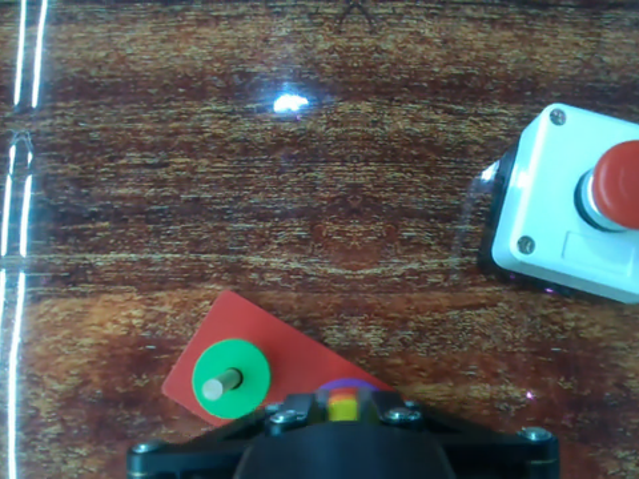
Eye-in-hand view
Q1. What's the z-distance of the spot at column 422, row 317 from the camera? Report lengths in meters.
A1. 0.306 m, roughly.

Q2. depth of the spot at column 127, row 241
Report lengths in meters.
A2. It's roughly 0.318 m from the lens.

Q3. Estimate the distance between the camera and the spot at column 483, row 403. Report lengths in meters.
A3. The spot at column 483, row 403 sits about 0.299 m away.

